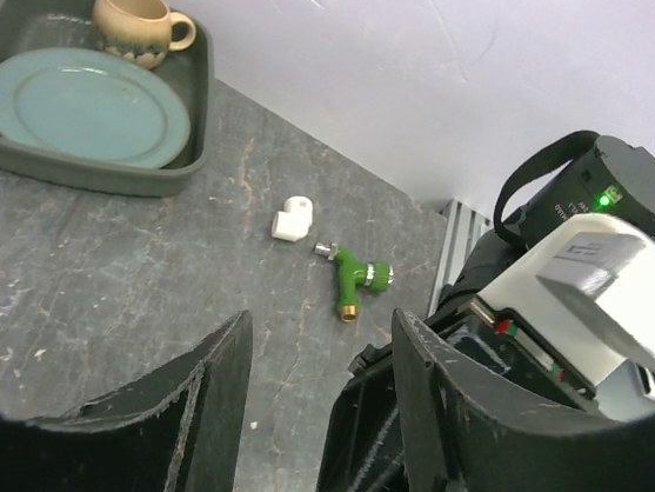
Would you say point <100, 291> or point <227, 234> is farther from the camera? Answer: point <227, 234>
which one closer to camera, the green faucet at <355, 278> or point <616, 143>? Answer: point <616, 143>
which one is more distant point <577, 360> or point <281, 348> Answer: point <281, 348>
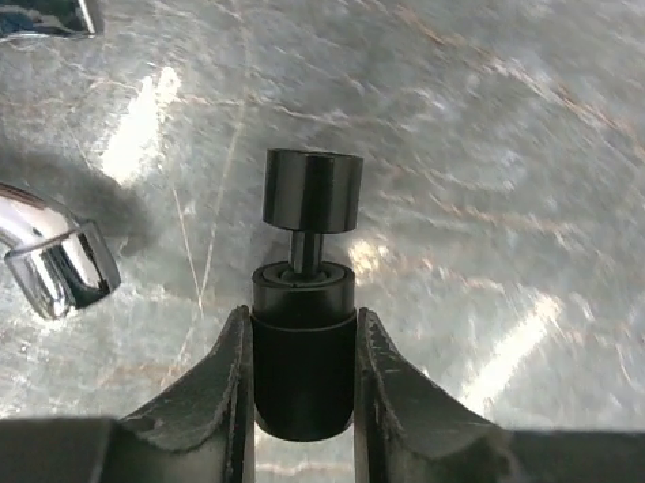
Would you say the smooth black cylinder at <301, 372> or the veined grey table at <528, 134> is farther from the camera? Answer: veined grey table
which one closer to camera, the polished chrome tap at <4, 236> or point <211, 93>? Answer: polished chrome tap at <4, 236>
